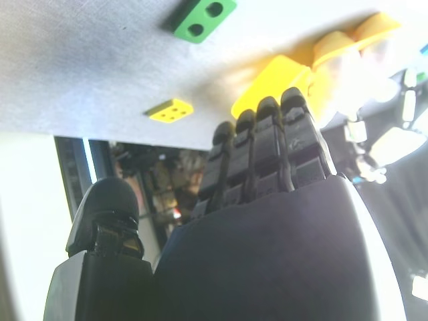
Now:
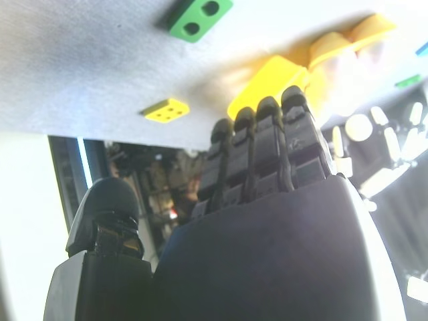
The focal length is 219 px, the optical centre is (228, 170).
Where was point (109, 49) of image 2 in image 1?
[115, 51]
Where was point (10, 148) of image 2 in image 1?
[17, 148]
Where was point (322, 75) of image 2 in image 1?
[326, 75]
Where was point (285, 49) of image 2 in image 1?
[289, 48]
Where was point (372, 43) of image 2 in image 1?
[376, 42]
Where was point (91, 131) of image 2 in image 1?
[96, 132]
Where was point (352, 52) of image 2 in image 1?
[356, 51]
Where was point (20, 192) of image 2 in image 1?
[27, 192]
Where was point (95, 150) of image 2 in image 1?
[100, 150]
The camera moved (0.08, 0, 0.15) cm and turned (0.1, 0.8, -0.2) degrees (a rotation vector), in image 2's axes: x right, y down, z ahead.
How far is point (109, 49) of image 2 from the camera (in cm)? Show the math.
In image 1: (115, 51)
Lens distortion: small
Without the rotation = (115, 51) rotated by (-0.1, -0.8, 0.2) degrees = (112, 50)
Disparity in x = 112 − 109 = 3 px, too small to triangulate
Estimated depth ≈ 15.3 cm
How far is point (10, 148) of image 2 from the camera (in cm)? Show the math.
In image 1: (17, 148)
Lens distortion: too large to triangulate
Estimated depth ≈ 35.1 cm
